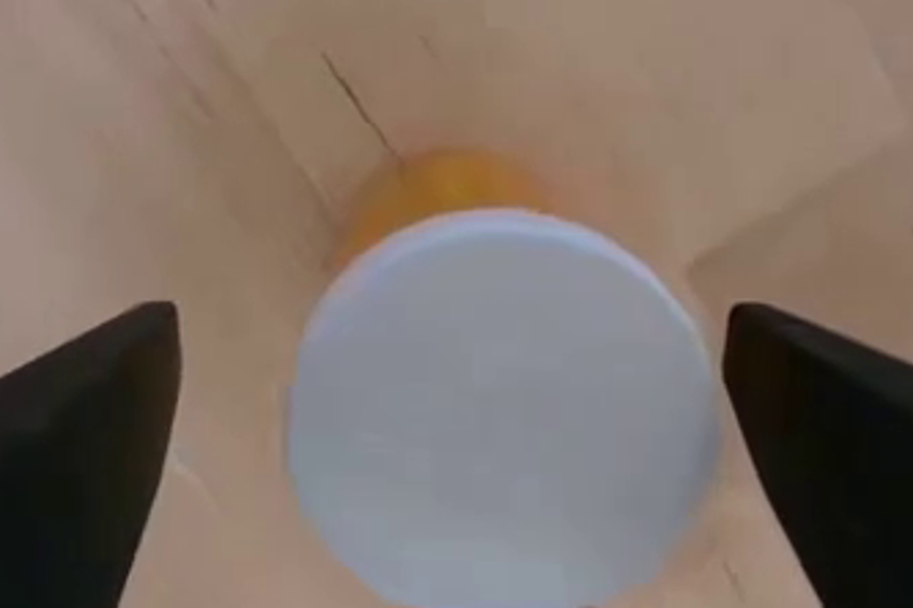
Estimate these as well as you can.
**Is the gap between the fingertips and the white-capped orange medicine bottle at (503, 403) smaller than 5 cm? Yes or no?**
yes

